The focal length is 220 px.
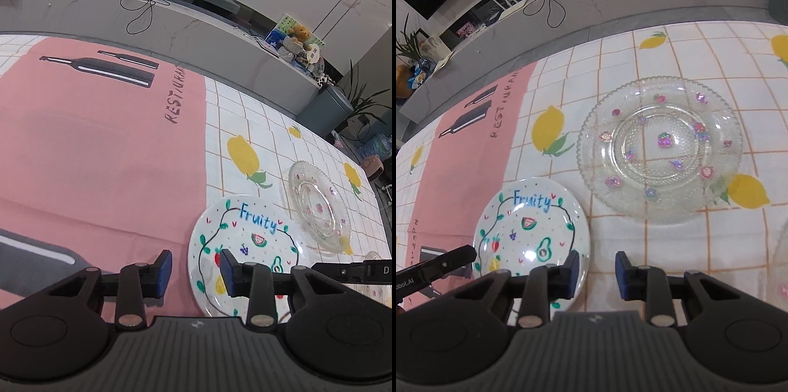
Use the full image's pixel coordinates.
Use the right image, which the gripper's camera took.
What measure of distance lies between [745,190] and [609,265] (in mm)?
130

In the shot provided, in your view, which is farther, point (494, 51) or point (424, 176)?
point (494, 51)

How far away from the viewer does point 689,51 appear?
224 millimetres

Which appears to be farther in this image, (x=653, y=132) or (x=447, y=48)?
(x=447, y=48)

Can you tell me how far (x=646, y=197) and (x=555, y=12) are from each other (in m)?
1.316

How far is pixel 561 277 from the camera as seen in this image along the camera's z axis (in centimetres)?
9.5

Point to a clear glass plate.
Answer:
[661,148]

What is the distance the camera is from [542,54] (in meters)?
1.143

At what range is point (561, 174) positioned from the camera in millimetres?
232

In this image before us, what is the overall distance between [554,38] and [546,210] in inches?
53.74

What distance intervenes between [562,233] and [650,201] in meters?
0.085

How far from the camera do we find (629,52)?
10.21 inches

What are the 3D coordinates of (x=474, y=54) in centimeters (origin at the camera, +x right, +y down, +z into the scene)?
(-82.6, -100.1, 120.7)

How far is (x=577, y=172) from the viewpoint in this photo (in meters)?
0.225

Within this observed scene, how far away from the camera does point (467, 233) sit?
0.266 meters

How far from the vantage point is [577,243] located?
0.635 ft

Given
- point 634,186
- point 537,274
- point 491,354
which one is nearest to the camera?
point 491,354

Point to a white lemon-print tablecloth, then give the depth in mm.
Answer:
[661,48], 242 mm

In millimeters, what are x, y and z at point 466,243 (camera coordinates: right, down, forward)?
(-168, 61, 263)
